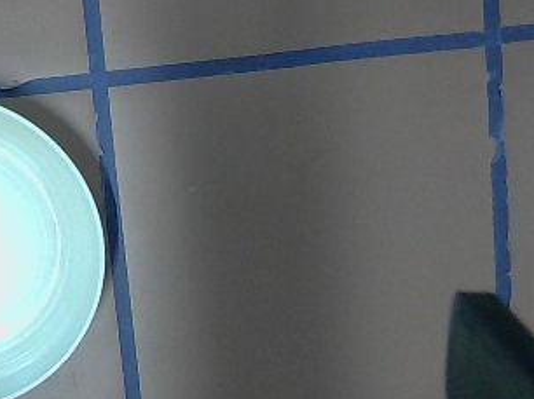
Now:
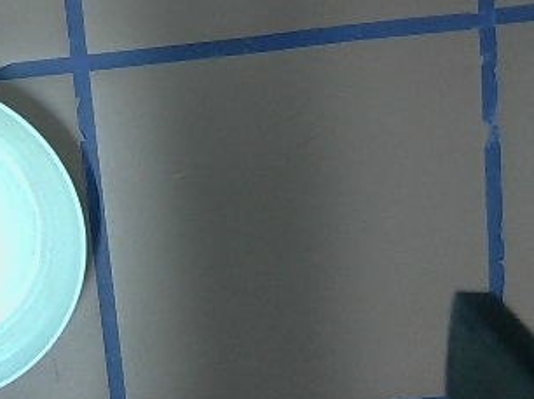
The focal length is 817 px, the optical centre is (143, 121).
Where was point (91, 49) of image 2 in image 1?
[109, 66]
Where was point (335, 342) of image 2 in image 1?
[346, 351]
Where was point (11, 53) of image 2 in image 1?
[32, 69]
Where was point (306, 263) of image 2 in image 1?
[317, 275]
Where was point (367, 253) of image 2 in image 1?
[377, 265]
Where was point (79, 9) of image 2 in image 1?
[98, 28]
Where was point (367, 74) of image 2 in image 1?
[377, 90]
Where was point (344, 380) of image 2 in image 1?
[355, 389]
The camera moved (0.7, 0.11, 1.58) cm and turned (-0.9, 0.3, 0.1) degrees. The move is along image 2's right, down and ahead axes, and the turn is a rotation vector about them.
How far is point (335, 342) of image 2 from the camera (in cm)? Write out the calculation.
Match in image 1: (346, 351)
Lens distortion: small
Corrected for the turn = (346, 351) rotated by (0.9, -0.3, -0.1) degrees = (341, 337)
Disparity in x = 341 - 335 = 6 px, too small to triangulate
Depth by eye ≈ 50.6 cm
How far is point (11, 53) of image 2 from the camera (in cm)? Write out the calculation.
Match in image 1: (32, 69)
Lens distortion: small
Corrected for the turn = (32, 69) rotated by (0.9, -0.3, -0.1) degrees = (27, 56)
Disparity in x = 27 - 11 = 16 px
Pixels from centre = 27 - 143 = -116 px
Depth = (focal length · move right - pixels from centre · move ahead) / disparity = (817 · 0.7 - (-116) · 1.58) / 16 = (571.9 - (-183.28)) / 16 = 755.18 / 16 = 47.2 cm
